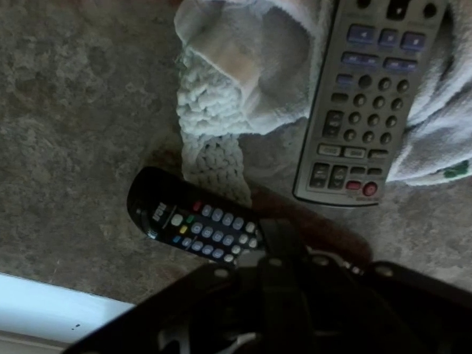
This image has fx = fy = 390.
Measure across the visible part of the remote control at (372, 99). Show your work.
Real span ≈ 5.0 cm
Edge pixels: (316, 85), (409, 109)
Apparent span = sqrt((409 - 316)^2 + (109 - 85)^2) = 96 px
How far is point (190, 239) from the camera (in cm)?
26.8
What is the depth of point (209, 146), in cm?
26.4
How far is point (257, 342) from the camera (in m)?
0.093
